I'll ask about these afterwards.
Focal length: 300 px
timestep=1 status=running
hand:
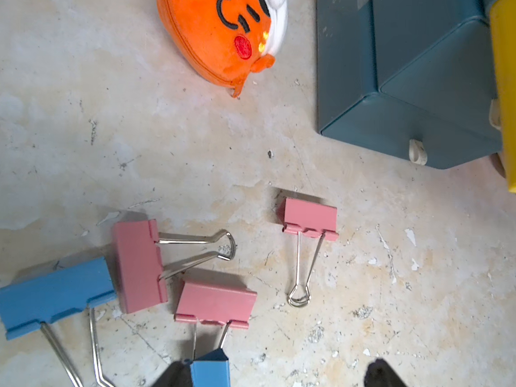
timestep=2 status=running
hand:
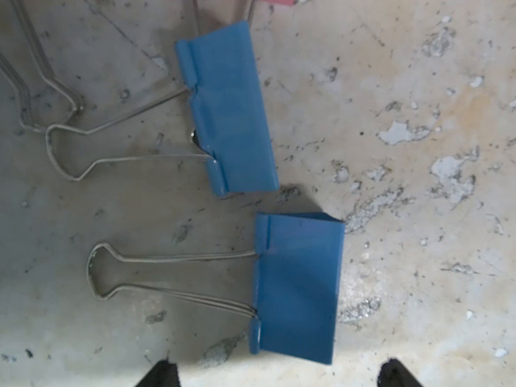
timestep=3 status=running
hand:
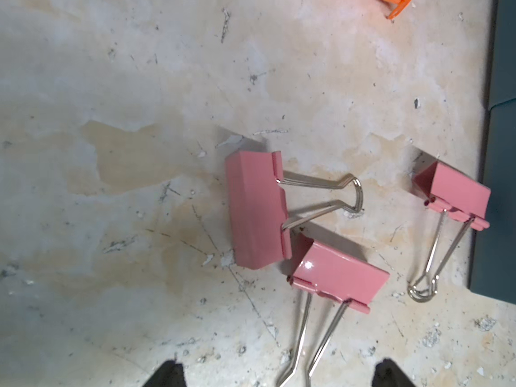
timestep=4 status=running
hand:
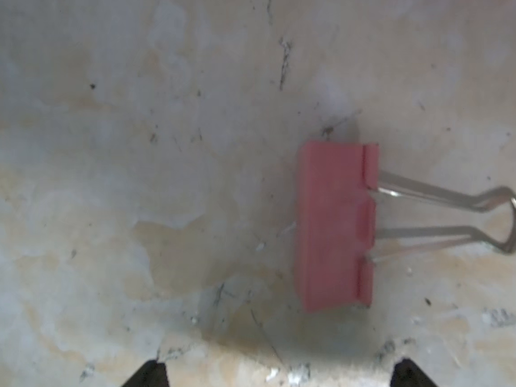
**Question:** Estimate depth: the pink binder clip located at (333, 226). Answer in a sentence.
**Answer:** The picture puts the pink binder clip located at (333, 226) at a depth of 9.6 cm.

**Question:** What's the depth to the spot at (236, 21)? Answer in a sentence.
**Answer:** Looking through the camera, the spot at (236, 21) is about 11.2 cm away.

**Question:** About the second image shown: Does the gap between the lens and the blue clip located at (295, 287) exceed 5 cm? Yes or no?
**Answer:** yes

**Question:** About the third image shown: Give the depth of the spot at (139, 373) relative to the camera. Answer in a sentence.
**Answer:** Measured from the camera, the spot at (139, 373) is 13.6 cm away.

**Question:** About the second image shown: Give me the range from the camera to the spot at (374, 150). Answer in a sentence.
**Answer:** Seen from the camera, the spot at (374, 150) lies at a depth of 12.7 cm.

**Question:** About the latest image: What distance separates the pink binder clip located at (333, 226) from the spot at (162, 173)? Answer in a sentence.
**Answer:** In the real scene, the pink binder clip located at (333, 226) and the spot at (162, 173) are separated by 6.8 cm, point to point.

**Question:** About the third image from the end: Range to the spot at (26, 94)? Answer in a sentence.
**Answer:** From where the picture was taken, the spot at (26, 94) is about 11.7 cm away.

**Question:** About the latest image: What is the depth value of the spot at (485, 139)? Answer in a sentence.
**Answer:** The spot at (485, 139) appears at a camera distance of 10.0 cm.

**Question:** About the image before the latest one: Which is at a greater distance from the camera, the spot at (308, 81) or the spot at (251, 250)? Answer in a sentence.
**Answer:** Given the spot at (308, 81) and the spot at (251, 250), the farther one from the lens is the spot at (308, 81).

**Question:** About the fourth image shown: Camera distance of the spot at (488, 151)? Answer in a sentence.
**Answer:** Along the camera's viewing axis, the spot at (488, 151) is 10.0 cm out.

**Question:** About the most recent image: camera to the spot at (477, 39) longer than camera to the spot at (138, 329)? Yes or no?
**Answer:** no

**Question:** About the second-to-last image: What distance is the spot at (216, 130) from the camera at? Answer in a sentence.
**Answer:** The range from the camera to the spot at (216, 130) is 15.3 cm.

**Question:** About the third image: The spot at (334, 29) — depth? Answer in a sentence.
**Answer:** Measured from the camera, the spot at (334, 29) is 17.8 cm away.

